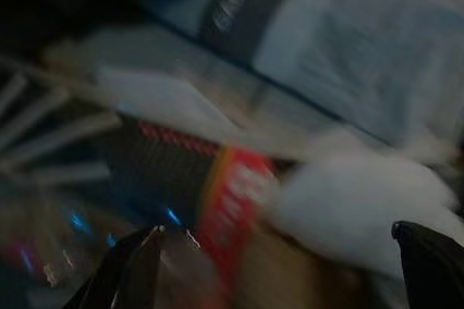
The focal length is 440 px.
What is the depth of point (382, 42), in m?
0.144
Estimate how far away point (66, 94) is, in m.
0.136
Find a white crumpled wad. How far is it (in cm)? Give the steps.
Location: (366, 198)
Edge pixels: (358, 266), (399, 158)
Span in pixels = √((399 - 358)² + (266 - 158)²) = 116 px
True span ≈ 3.3 cm
Distance = focal length · true span / span in pixels = 440 · 3.3 / 116 = 12.5 cm
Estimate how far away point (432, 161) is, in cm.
13.2
